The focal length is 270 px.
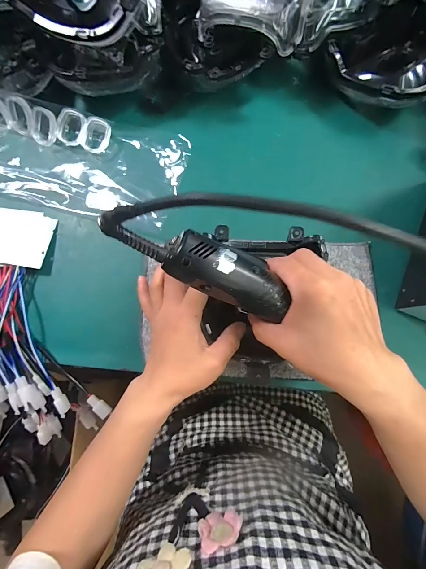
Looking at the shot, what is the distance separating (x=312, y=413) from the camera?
1.603ft

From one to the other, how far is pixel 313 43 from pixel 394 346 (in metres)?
0.378

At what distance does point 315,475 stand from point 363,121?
1.555 feet

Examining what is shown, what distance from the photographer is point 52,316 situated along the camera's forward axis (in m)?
0.332

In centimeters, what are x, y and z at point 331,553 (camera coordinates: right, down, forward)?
(8.9, 20.2, 20.5)

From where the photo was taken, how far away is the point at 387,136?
0.361 meters

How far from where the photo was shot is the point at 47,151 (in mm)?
365

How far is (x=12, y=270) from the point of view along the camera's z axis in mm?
323

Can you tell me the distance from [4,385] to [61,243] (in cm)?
17.7

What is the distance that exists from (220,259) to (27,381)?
28.2 cm

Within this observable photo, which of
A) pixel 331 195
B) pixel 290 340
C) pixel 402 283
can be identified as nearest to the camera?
pixel 290 340

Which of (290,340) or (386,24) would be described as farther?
(386,24)

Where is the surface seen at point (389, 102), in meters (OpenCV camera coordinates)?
(0.212, -0.218, 0.327)

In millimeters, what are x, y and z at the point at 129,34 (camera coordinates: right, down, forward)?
(-100, -301, 328)

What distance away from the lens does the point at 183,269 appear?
0.192 m

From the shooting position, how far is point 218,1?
30.9 cm

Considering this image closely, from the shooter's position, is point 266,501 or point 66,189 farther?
point 66,189

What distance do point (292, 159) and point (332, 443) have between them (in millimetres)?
439

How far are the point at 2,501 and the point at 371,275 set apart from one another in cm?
88.7

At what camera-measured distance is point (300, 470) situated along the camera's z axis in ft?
1.201

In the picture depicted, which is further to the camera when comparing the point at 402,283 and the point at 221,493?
the point at 402,283

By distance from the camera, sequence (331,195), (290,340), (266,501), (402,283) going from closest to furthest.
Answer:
(290,340), (266,501), (402,283), (331,195)

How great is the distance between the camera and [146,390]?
241mm
